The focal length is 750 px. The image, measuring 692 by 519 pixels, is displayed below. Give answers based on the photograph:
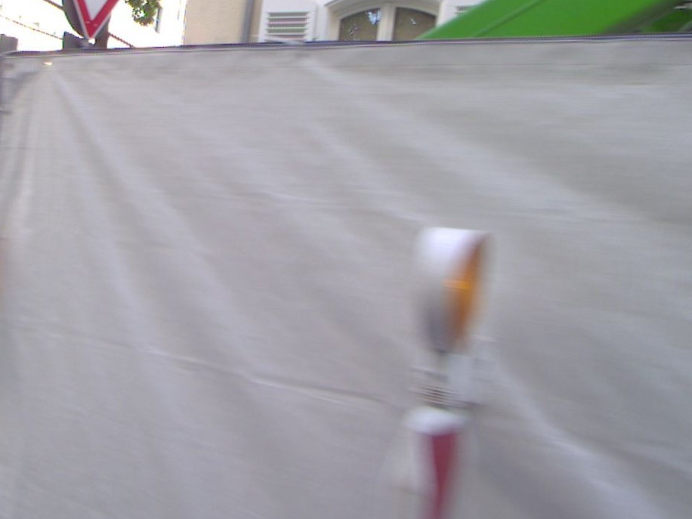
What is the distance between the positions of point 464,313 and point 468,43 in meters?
0.48

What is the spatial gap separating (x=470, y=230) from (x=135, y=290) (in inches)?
34.2

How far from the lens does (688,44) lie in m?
1.37

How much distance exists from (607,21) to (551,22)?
10 centimetres

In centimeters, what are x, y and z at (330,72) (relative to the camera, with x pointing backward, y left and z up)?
(-169, 4, 40)

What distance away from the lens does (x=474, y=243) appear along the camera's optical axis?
1.29m

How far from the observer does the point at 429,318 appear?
5.02ft

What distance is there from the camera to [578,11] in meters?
1.48

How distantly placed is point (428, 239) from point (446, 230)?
31mm

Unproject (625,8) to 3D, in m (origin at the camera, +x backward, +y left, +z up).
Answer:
(-1.39, -0.48, 0.42)

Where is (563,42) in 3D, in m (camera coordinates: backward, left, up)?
(-1.38, -0.37, 0.36)

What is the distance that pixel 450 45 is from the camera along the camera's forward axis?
1.45 meters

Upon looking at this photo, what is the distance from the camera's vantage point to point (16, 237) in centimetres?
196

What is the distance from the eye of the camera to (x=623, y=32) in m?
1.40

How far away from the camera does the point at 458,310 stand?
1326 mm

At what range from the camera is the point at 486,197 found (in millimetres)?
1337
